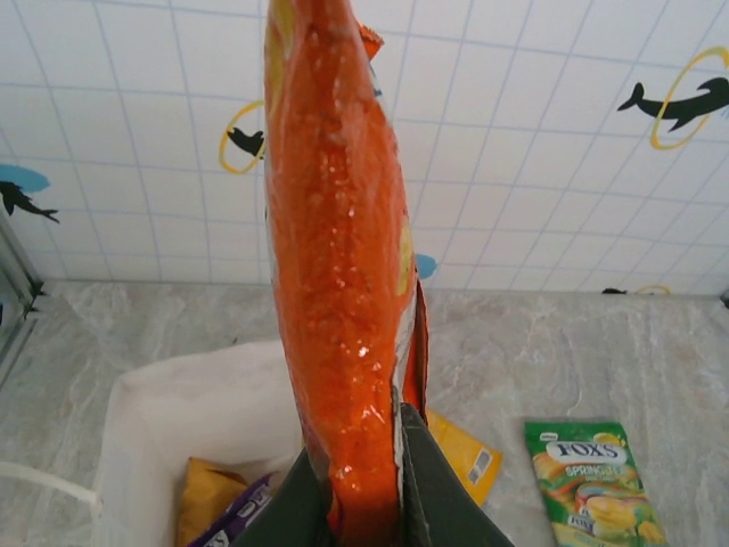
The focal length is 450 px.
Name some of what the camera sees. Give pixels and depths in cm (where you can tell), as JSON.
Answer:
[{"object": "purple packet", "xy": [245, 513]}, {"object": "bag", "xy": [149, 399], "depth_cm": 29.4}, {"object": "orange packet", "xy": [341, 261], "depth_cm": 6.1}]

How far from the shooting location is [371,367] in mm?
63

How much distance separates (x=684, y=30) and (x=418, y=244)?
397 mm

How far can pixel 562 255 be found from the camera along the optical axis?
0.724m

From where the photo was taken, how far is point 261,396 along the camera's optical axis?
0.331 metres

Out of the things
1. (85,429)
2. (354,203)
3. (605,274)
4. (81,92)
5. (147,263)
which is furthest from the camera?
(605,274)

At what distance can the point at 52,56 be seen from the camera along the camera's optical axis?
443 millimetres

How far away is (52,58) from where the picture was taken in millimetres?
445

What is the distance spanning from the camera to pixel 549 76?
0.506 metres

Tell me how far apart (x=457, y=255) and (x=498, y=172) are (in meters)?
0.156

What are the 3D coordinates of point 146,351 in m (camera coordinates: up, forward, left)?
(-0.099, 0.583, 0.285)

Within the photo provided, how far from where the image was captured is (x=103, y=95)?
18.69 inches

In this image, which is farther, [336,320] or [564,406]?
[564,406]

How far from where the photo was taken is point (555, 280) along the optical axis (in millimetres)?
767

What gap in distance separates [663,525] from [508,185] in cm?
45.2

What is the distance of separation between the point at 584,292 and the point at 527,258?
0.155 metres

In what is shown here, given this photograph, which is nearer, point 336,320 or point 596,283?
point 336,320

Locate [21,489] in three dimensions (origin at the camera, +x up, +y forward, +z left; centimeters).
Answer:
(-22.0, 45.6, 35.3)
